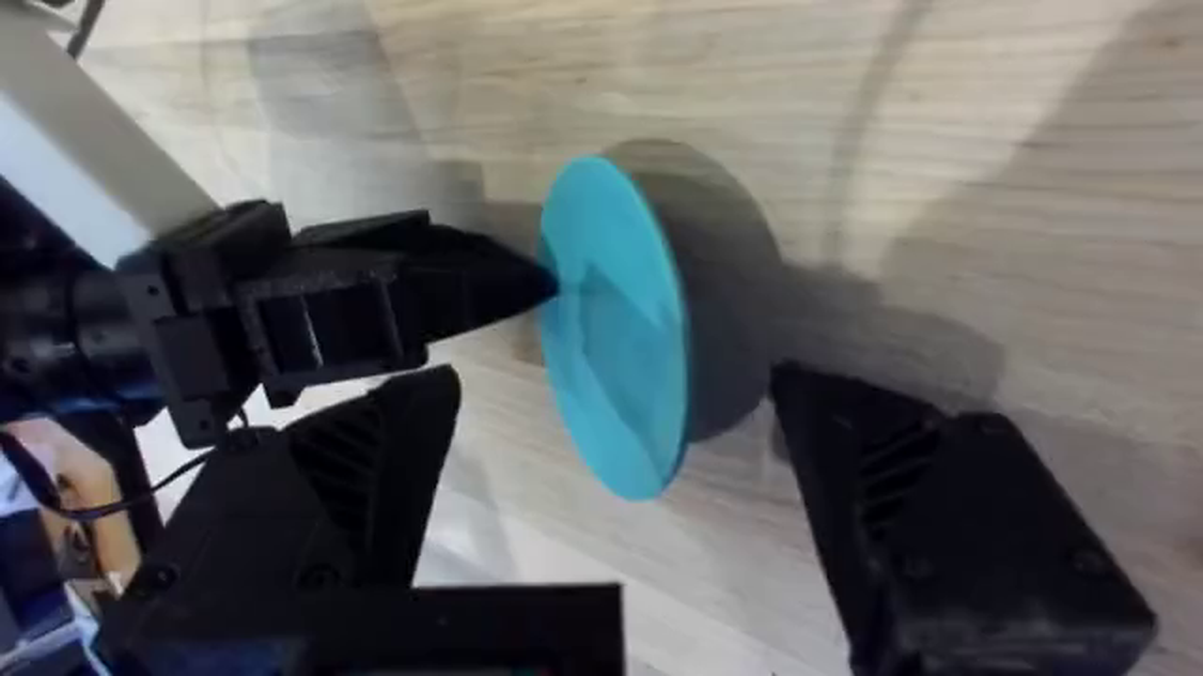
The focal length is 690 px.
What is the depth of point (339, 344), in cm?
22.0
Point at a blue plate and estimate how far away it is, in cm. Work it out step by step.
Pixel: (615, 318)
Endpoints: (604, 157), (624, 497)
Size in the image = sqrt((624 - 604)^2 + (497 - 157)^2) = 341 px
Actual size: about 11.1 cm
Depth = focal length * actual size / size in the image = 690 * 11.1 / 341 = 22.5 cm
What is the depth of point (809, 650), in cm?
25.7
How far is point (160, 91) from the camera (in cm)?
43.3
